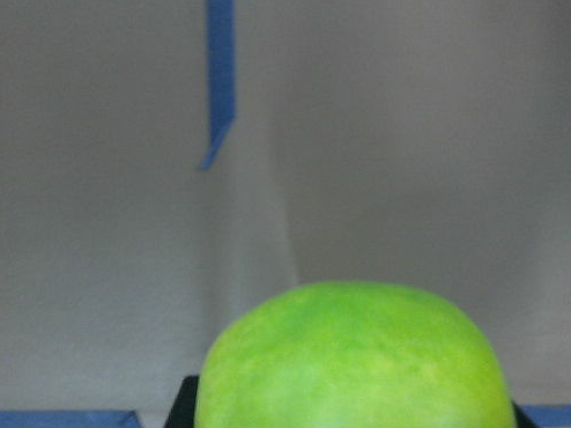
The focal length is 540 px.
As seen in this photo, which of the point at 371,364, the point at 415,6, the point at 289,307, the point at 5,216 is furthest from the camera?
the point at 5,216

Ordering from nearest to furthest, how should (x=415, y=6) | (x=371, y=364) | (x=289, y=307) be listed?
(x=371, y=364)
(x=289, y=307)
(x=415, y=6)

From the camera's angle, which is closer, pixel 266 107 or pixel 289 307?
pixel 289 307

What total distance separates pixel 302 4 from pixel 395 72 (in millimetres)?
50

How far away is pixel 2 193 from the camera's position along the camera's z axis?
247 mm

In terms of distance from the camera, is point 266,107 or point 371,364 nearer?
point 371,364

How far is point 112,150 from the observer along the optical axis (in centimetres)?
24.1

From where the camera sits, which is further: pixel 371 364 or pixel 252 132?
pixel 252 132

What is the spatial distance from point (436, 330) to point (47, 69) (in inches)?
7.70

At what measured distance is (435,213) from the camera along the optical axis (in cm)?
24.1

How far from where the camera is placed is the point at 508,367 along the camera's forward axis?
252mm

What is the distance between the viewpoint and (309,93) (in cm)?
23.4

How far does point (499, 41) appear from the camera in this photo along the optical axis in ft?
0.743

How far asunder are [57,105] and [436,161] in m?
0.169

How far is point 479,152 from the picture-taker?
0.235 m

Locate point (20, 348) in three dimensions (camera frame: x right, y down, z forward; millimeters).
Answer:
(-126, 64, 259)

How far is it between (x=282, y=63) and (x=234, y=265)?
93 mm

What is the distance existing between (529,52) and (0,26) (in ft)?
0.751

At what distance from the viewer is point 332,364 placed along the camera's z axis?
0.424ft

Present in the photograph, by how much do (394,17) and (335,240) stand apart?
100 mm

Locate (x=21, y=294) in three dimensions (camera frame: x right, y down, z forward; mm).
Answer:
(-123, 38, 254)

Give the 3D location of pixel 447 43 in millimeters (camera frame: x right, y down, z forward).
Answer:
(70, -73, 228)

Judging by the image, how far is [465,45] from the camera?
228 mm
